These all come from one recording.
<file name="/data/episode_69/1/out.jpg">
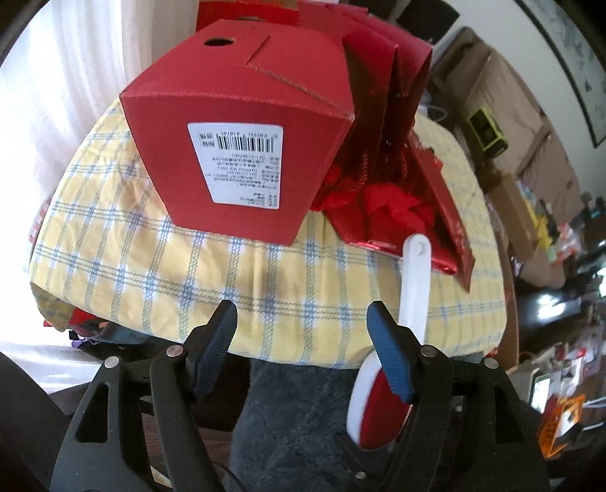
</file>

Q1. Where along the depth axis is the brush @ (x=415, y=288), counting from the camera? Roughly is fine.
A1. around 18 cm

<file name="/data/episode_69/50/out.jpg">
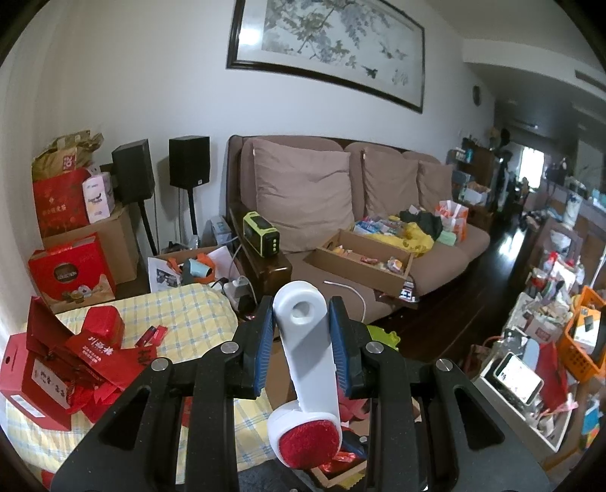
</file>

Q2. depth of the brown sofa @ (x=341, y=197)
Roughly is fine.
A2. around 117 cm

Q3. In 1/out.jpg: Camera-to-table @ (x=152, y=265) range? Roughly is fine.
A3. around 16 cm

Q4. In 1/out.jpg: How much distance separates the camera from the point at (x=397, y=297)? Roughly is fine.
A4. around 20 cm

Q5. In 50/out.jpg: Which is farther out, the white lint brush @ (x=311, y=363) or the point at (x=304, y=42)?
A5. the point at (x=304, y=42)

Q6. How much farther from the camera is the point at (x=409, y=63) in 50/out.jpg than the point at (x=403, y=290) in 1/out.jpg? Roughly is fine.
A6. 122 cm

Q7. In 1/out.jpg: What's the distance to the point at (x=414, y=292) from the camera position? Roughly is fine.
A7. around 18 cm

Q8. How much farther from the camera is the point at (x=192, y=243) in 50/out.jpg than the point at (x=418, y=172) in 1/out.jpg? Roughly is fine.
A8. 78 cm

